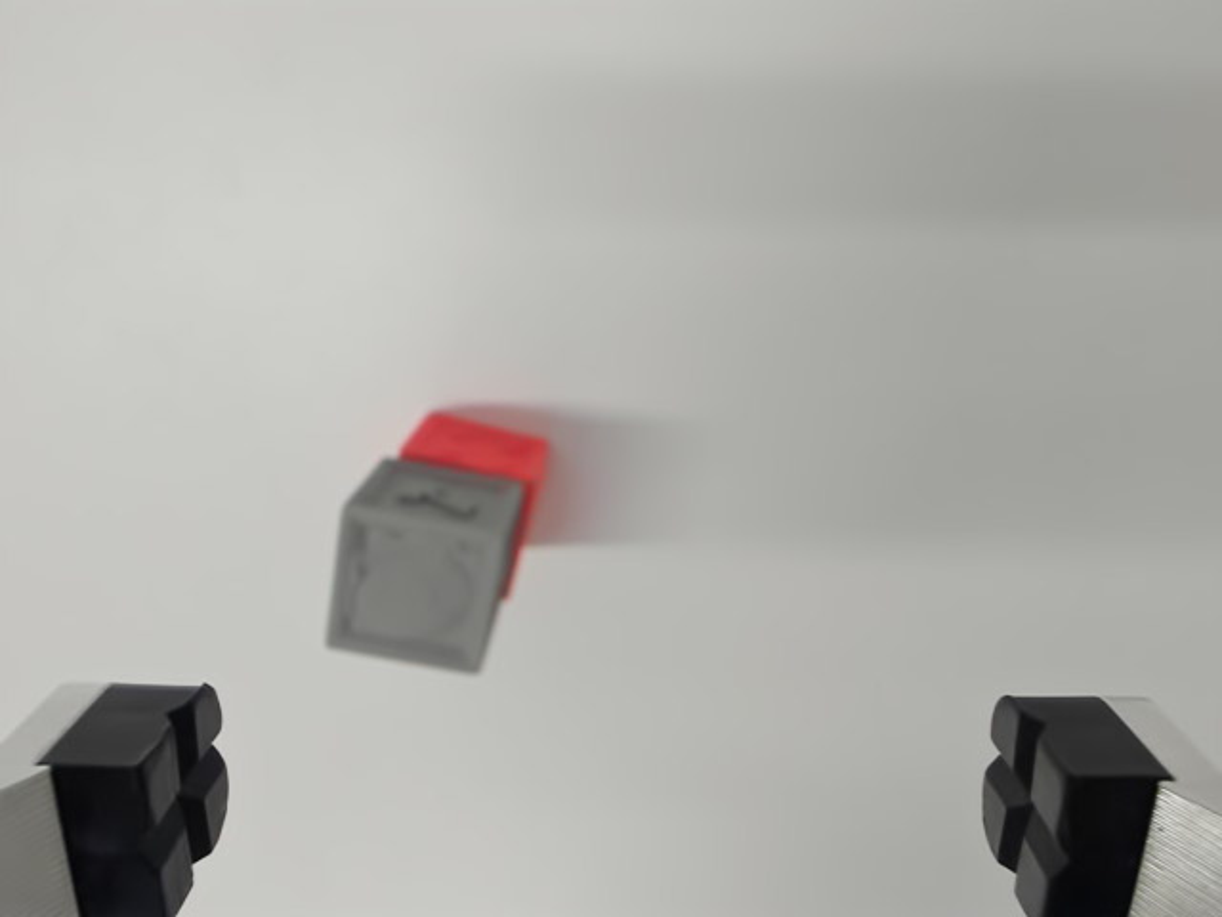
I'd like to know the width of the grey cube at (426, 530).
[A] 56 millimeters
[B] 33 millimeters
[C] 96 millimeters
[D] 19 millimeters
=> A
